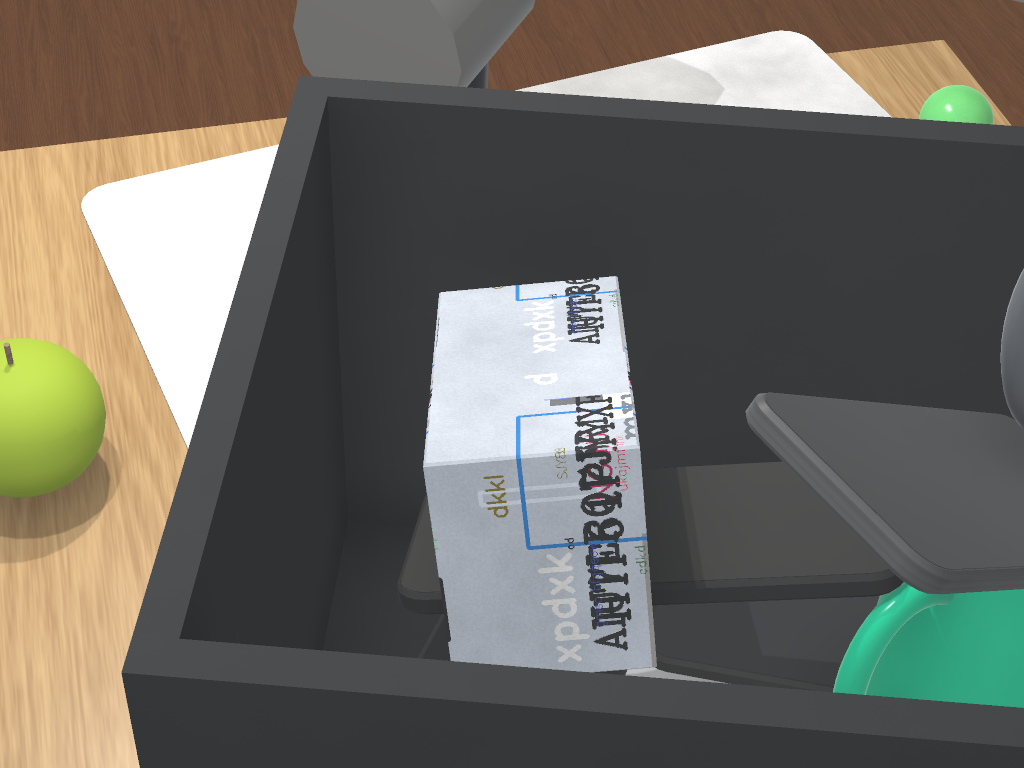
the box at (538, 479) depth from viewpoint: 51 centimetres
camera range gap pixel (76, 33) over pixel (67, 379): 184 centimetres
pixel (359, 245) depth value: 65 centimetres
